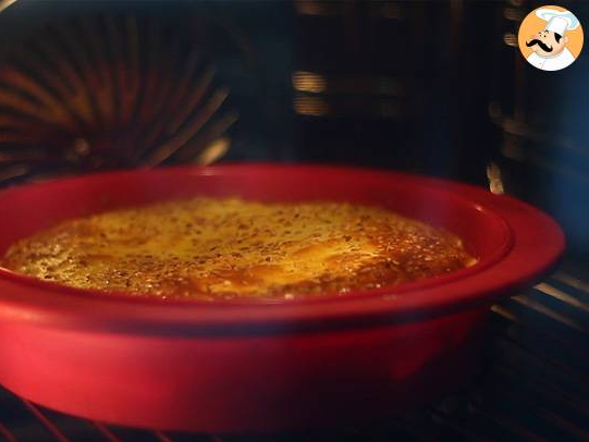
(1) The point at x=109, y=358 is how far from the golden brown crust at x=238, y=249?
Solution: 12.8cm
(2) The circular oven fan at x=95, y=102 is how far from the point at x=490, y=267?
Solution: 30.2cm
(3) The point at x=224, y=77 is how far from the point at x=269, y=344?
Solution: 30.8cm
(4) What's the camera depth reading for the circular oven fan?
Solution: 83.8cm
(5) the depth at the point at x=490, y=267?
Solution: 63.9cm
(6) Can you tell me whether the point at x=269, y=344 or the golden brown crust is closer to the camera?
Solution: The point at x=269, y=344
(7) Give the depth of the point at x=224, y=77 relative to the camera.
Solution: 87.6cm
